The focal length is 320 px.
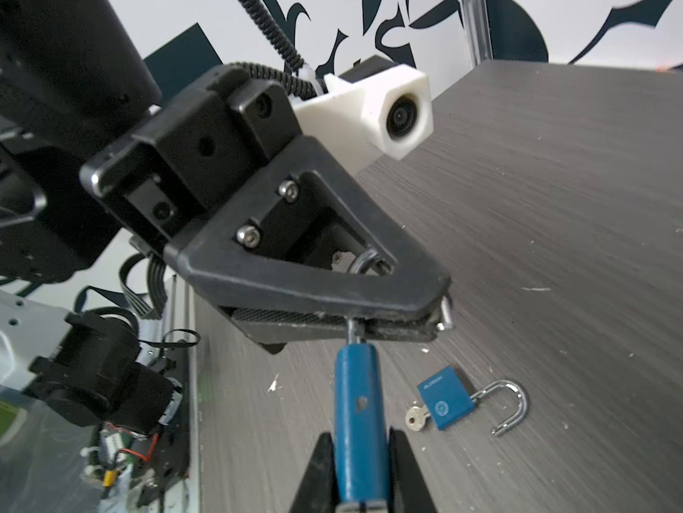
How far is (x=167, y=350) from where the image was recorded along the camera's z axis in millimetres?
489

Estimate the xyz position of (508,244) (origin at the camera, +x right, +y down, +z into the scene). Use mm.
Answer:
(181, -12, 333)

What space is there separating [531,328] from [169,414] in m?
0.417

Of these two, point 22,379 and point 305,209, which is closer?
point 305,209

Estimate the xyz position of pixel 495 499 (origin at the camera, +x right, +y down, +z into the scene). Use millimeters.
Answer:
(106, 155, 206)

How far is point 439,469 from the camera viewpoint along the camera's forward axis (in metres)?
0.234

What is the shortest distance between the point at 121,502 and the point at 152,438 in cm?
6.0

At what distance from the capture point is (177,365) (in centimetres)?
45.7

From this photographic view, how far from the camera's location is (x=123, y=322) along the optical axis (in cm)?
37.2

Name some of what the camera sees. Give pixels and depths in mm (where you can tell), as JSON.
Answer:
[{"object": "black ribbed hose", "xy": [272, 27]}, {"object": "round black lens", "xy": [402, 117], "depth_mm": 162}]

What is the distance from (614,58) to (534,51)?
147mm

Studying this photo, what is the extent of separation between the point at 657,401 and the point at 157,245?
30.2 centimetres

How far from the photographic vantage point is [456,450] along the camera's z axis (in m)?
0.236

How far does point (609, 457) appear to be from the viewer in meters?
0.191

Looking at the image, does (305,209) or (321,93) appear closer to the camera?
(305,209)

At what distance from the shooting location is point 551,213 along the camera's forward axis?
1.088ft

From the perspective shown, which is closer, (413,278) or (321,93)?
(413,278)

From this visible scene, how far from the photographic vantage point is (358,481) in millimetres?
69
